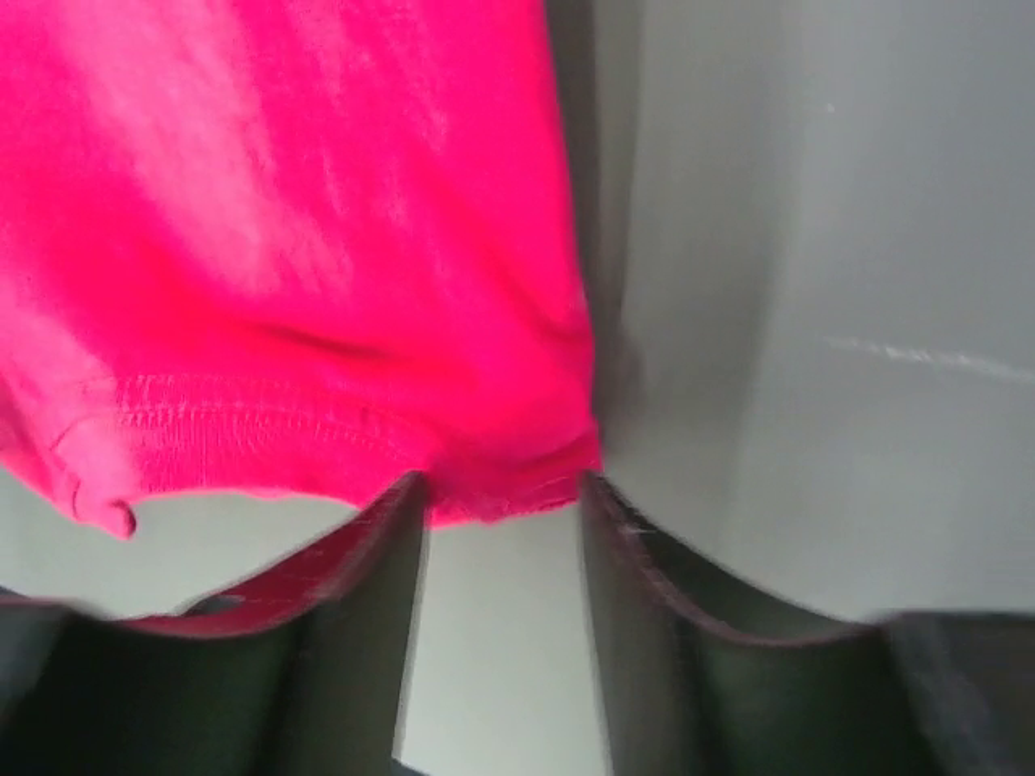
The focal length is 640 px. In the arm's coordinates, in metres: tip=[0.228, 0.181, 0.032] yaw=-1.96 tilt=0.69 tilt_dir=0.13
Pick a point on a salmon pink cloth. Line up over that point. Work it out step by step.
Salmon pink cloth: at (288, 274)
Spot straight below the gripper: (503, 477)
Gap right in the image ~ -0.045 m
Gap up in the image ~ 0.046 m
Image right, in the arm's axes = (cos(yaw), sin(yaw)) = (cos(-1.96), sin(-1.96)) = (-0.379, -0.925)
Image up, in the arm's axes = (-sin(yaw), cos(yaw)) = (0.925, -0.379)
Move = gap right * image right + gap up * image up = -0.045 * (-0.379, -0.925) + 0.046 * (0.925, -0.379) = (0.060, 0.024) m
New position = tip + move = (0.228, 0.181) + (0.060, 0.024) = (0.288, 0.205) m
Length of the move = sqrt(0.060**2 + 0.024**2) = 0.065 m
Lined up before the move (within 0.02 m)? 0.065 >= 0.02, so no
